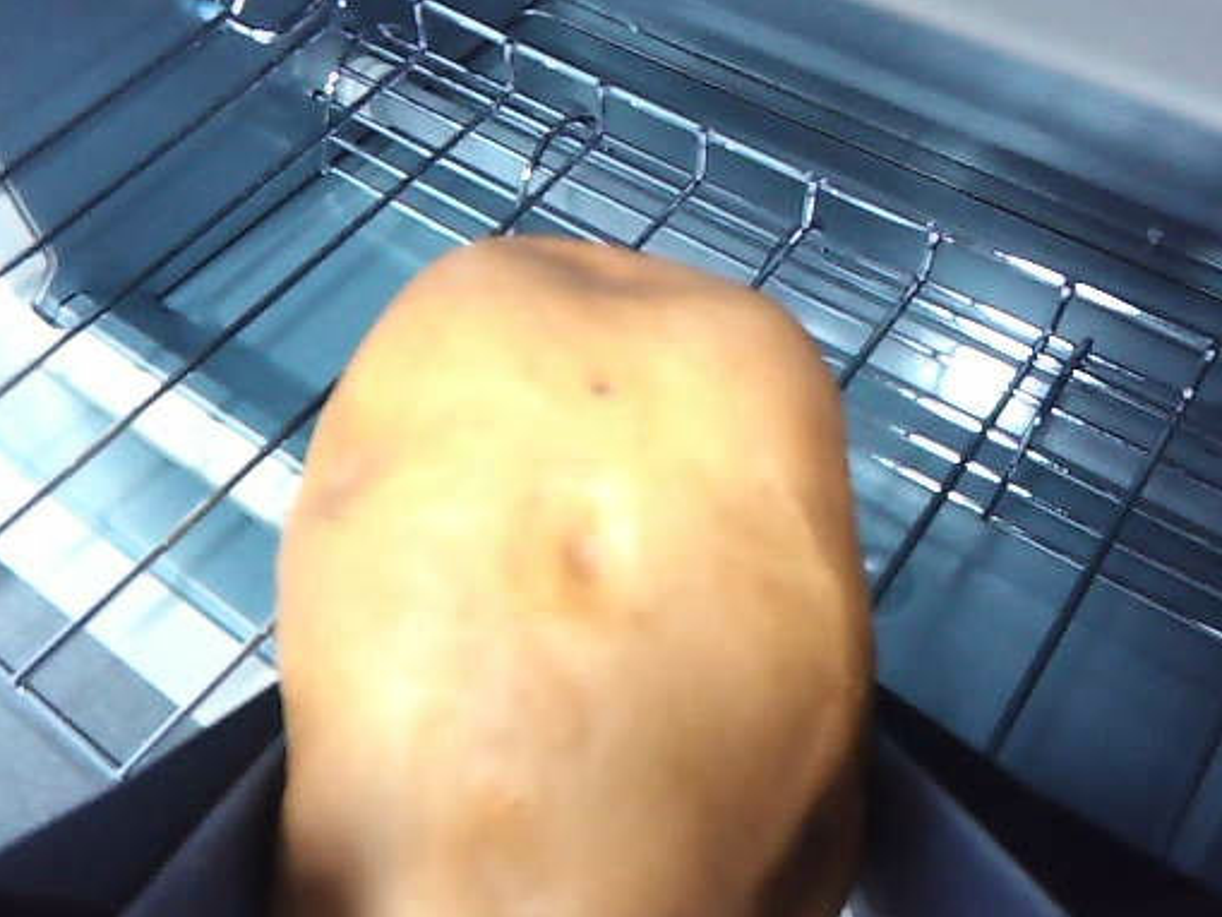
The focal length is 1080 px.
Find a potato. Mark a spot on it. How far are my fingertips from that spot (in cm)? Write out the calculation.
Where the fingertips would meet: pixel (589, 682), depth ≈ 13.4 cm
Potato: pixel (574, 615), depth ≈ 8.3 cm
Ahead = object depth - fingertip depth = 8.3 - 13.4 = -5.1 cm
Right of the fingertips ≈ -0.1 cm
Down from the fingertips ≈ -1.5 cm
Total distance = √(ahead² + right² + down²) = √((-5.1)² + (-0.1)² + (-1.5)²) = 5.3 cm
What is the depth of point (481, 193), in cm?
29.5
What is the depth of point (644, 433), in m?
0.088
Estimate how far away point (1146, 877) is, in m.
0.085
